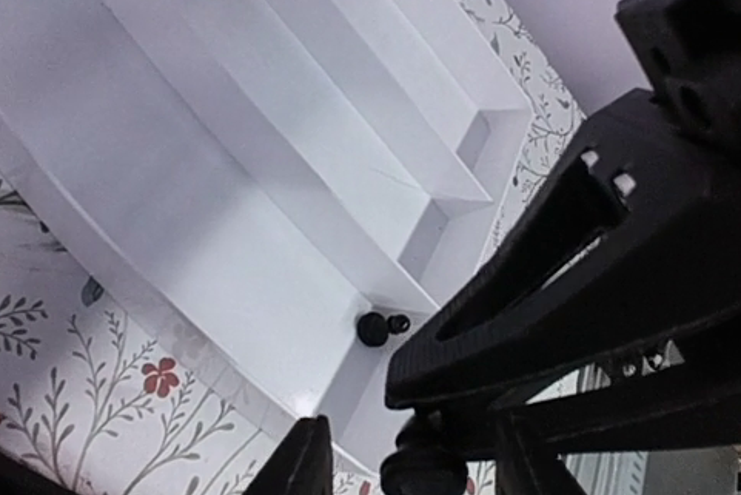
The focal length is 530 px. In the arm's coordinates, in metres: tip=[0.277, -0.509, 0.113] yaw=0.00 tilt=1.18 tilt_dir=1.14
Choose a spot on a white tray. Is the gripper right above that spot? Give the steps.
White tray: at (190, 37)
Where the gripper would land: (409, 438)
Error right in the image ≈ -0.045 m
Error up in the image ≈ 0.131 m
Image right, in the arm's axes = (cos(yaw), sin(yaw)) = (cos(0.00), sin(0.00)) = (1.000, 0.000)
Image up, in the arm's axes = (-sin(yaw), cos(yaw)) = (0.000, 1.000)
Move = error right × image right + error up × image up = -0.045 × (1.000, 0.000) + 0.131 × (0.000, 1.000) = (-0.045, 0.131) m
Target = tip + move = (0.277, -0.509) + (-0.045, 0.131) = (0.232, -0.378) m
Distance to move = √((-0.045)² + 0.131²) = 0.139 m
Lined up (within 0.02 m)? 0.139 ≥ 0.02, so no
